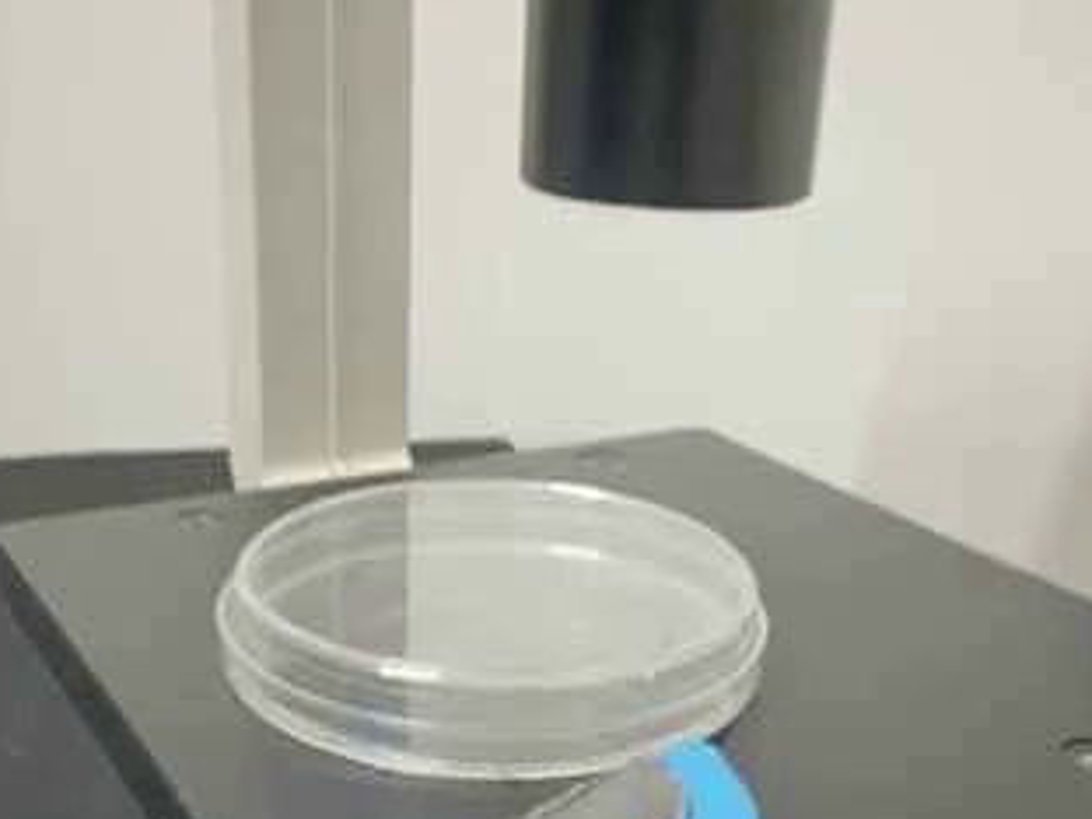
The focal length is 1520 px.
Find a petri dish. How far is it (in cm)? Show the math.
Position in the image: (488, 621)
Edge pixels: (218, 631), (768, 631)
Size in pixels = 768 - 218 = 550 px
Physical size ≈ 8.8 cm
Depth = focal length * physical size / size in pixels = 1520 * 8.8 / 550 = 24.3 cm
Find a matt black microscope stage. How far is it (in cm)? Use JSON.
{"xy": [971, 705], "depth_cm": 24.3}
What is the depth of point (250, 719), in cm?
23.1
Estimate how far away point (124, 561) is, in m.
0.286
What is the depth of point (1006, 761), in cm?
22.7
